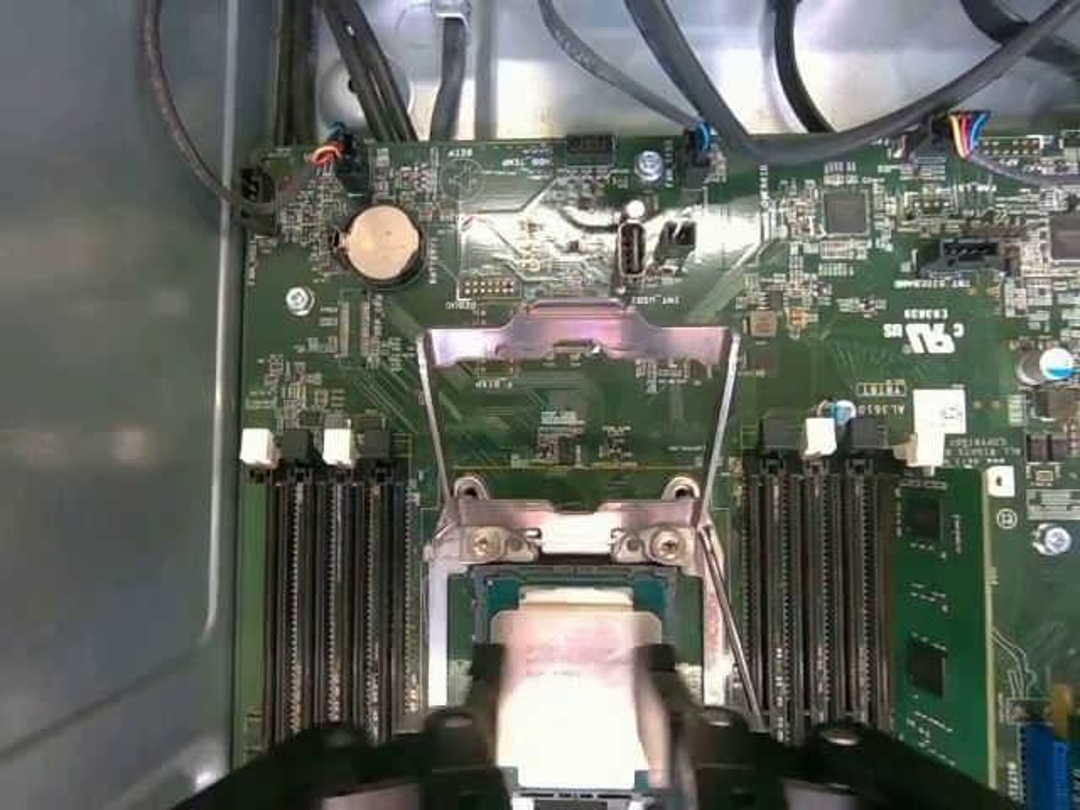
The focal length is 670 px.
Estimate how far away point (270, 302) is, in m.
0.182
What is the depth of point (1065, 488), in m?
0.168
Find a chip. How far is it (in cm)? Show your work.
Location: (846, 206)
Opposite edges: (824, 212), (866, 212)
Size in the image = 866 - 824 = 42 px
Physical size ≈ 1.1 cm
Depth = focal length * physical size / size in the image = 670 * 1.1 / 42 = 17.5 cm
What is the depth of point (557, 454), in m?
0.175
